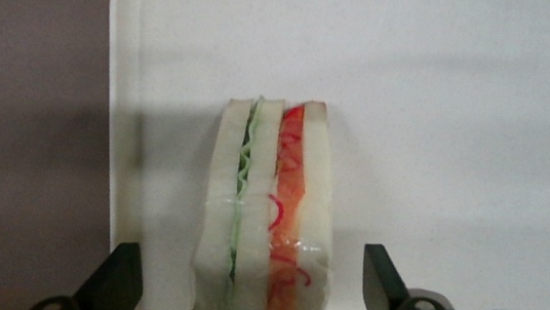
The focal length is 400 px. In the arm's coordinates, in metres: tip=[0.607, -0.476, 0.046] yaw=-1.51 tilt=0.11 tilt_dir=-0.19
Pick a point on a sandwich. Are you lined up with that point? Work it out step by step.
Sandwich: at (267, 220)
Spot straight below the gripper: (255, 250)
Error right in the image ≈ 0.005 m
Error up in the image ≈ 0.022 m
Image right, in the arm's axes = (cos(yaw), sin(yaw)) = (cos(-1.51), sin(-1.51)) = (0.061, -0.998)
Image up, in the arm's axes = (-sin(yaw), cos(yaw)) = (0.998, 0.061)
Move = error right × image right + error up × image up = 0.005 × (0.061, -0.998) + 0.022 × (0.998, 0.061) = (0.022, -0.004) m
Goal = tip + move = (0.607, -0.476) + (0.022, -0.004) = (0.629, -0.480) m
Distance to move = √(0.022² + (-0.004)²) = 0.022 m
Lined up (within 0.02 m)? 0.022 ≥ 0.02, so no
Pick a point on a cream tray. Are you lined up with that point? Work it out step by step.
Cream tray: at (446, 77)
Spot straight below the gripper: (255, 250)
Error right in the image ≈ 0.097 m
Error up in the image ≈ 0.072 m
Image right, in the arm's axes = (cos(yaw), sin(yaw)) = (cos(-1.51), sin(-1.51)) = (0.061, -0.998)
Image up, in the arm's axes = (-sin(yaw), cos(yaw)) = (0.998, 0.061)
Move = error right × image right + error up × image up = 0.097 × (0.061, -0.998) + 0.072 × (0.998, 0.061) = (0.078, -0.092) m
Goal = tip + move = (0.607, -0.476) + (0.078, -0.092) = (0.685, -0.568) m
Distance to move = √(0.078² + (-0.092)²) = 0.121 m
Lined up (within 0.02 m)? 0.121 ≥ 0.02, so no
